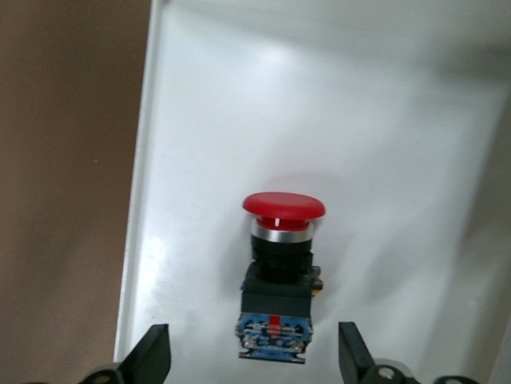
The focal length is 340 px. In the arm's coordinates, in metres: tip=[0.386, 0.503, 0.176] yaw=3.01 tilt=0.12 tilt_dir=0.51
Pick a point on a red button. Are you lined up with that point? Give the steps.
Red button: at (281, 279)
Going straight down, the gripper lands at: (256, 321)
Offset right in the picture: about 0.012 m
Offset up in the picture: about 0.023 m
Picture right, in the arm's axes = (cos(yaw), sin(yaw)) = (cos(3.01), sin(3.01)) = (-0.991, 0.131)
Picture up, in the arm's axes = (-sin(yaw), cos(yaw)) = (-0.131, -0.991)
Move = offset right * picture right + offset up * picture up = 0.012 * (-0.991, 0.131) + 0.023 * (-0.131, -0.991) = (-0.015, -0.021) m
Goal = tip + move = (0.386, 0.503) + (-0.015, -0.021) = (0.371, 0.482) m
Distance to move = sqrt((-0.015)^2 + (-0.021)^2) = 0.026 m
Lined up (within 0.02 m)? 0.026 >= 0.02, so no
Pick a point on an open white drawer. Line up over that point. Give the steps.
Open white drawer: at (404, 157)
Going straight down, the gripper lands at: (256, 321)
Offset right in the picture: about 0.083 m
Offset up in the picture: about 0.083 m
Picture right, in the arm's axes = (cos(yaw), sin(yaw)) = (cos(3.01), sin(3.01)) = (-0.991, 0.131)
Picture up, in the arm's axes = (-sin(yaw), cos(yaw)) = (-0.131, -0.991)
Move = offset right * picture right + offset up * picture up = 0.083 * (-0.991, 0.131) + 0.083 * (-0.131, -0.991) = (-0.093, -0.071) m
Goal = tip + move = (0.386, 0.503) + (-0.093, -0.071) = (0.293, 0.432) m
Distance to move = sqrt((-0.093)^2 + (-0.071)^2) = 0.117 m
Lined up already (within 0.02 m)? 0.117 >= 0.02, so no
